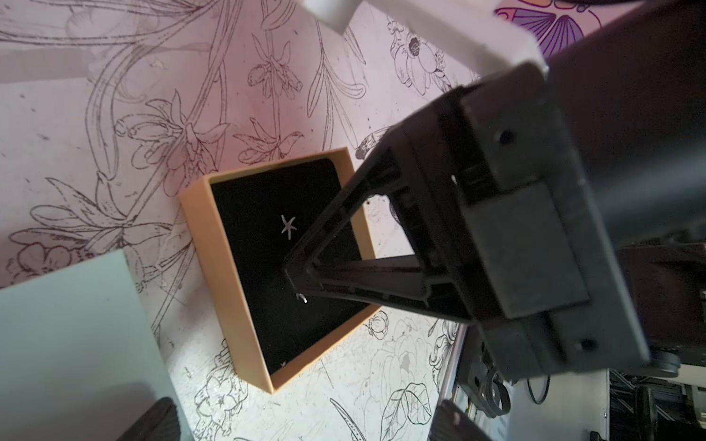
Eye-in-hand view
Point (348, 430) lies at roughly 19.1 cm from the camera.
The camera's distance to point (473, 379) comes out to 29.5 cm.
In camera coordinates, point (471, 285) has a depth of 9.9 cm.
The range from the camera to point (265, 437) is 15.0 cm.
Of point (632, 42) and point (381, 65), the shallower in depth is point (632, 42).
